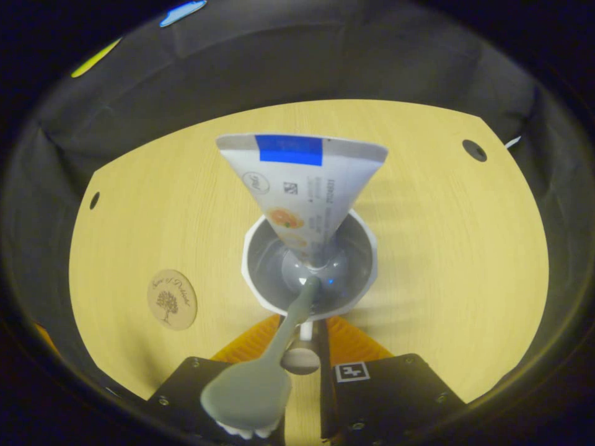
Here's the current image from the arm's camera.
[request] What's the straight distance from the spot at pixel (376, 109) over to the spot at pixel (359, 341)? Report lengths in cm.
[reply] 39.2cm
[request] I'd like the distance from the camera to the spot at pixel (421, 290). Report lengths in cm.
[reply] 17.4cm
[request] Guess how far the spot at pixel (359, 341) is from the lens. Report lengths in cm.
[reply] 9.3cm
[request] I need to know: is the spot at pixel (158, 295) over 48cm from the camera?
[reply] nope
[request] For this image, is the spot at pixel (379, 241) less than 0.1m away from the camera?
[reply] nope
